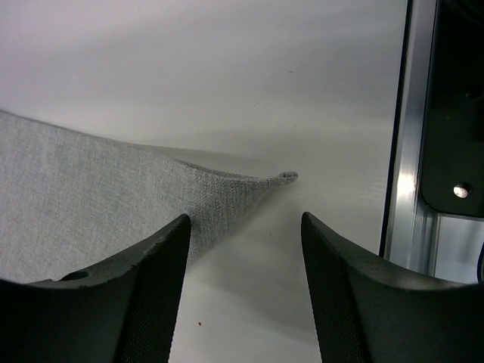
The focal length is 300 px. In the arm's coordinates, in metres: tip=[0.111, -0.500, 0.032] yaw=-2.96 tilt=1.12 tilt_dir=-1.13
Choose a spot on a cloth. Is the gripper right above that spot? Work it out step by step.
Cloth: at (83, 196)
Going straight down, the gripper lands at: (259, 221)
Error right in the picture ≈ -0.155 m
Error up in the picture ≈ 0.023 m
Picture right, in the arm's axes = (cos(yaw), sin(yaw)) = (cos(-2.96), sin(-2.96)) = (-0.984, -0.181)
Picture up, in the arm's axes = (-sin(yaw), cos(yaw)) = (0.181, -0.984)
Move = error right · picture right + error up · picture up = -0.155 · (-0.984, -0.181) + 0.023 · (0.181, -0.984) = (0.157, 0.005) m
Target = tip + move = (0.111, -0.500) + (0.157, 0.005) = (0.268, -0.495) m
Length of the move = √(0.157² + 0.005²) = 0.157 m
Lined up (within 0.02 m)? 0.157 ≥ 0.02, so no
